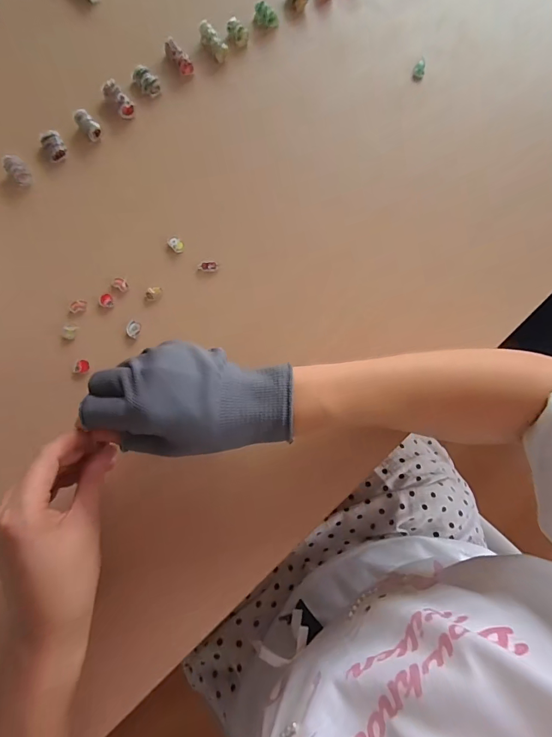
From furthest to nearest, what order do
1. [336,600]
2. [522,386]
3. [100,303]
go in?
[336,600]
[100,303]
[522,386]

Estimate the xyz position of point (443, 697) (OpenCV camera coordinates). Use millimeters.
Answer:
(87, 171, 202)

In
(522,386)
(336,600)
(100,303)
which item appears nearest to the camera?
(522,386)

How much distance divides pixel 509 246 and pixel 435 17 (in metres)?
0.264

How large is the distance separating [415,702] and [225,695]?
309 millimetres

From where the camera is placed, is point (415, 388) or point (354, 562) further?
point (354, 562)

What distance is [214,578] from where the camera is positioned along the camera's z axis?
0.315 metres

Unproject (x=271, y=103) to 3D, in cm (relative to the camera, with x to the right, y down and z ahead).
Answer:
(-0.4, -26.8, 39.3)

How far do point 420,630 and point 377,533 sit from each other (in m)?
0.242

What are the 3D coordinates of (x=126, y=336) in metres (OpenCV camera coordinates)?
(-0.131, -0.028, 0.341)

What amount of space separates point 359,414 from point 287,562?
0.994 ft

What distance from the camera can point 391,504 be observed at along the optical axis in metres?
0.480

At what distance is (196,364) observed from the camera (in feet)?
0.860

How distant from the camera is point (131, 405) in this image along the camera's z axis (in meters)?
0.240

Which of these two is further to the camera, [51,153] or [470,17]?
[470,17]

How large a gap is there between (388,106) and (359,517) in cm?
46.3

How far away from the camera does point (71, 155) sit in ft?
1.233

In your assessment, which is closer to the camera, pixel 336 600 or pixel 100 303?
pixel 100 303

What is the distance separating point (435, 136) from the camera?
394 mm

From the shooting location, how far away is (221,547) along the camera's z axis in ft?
1.041

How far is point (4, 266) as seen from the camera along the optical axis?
0.353 meters

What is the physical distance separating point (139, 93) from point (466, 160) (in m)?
0.335

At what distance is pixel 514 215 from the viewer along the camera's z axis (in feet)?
1.268
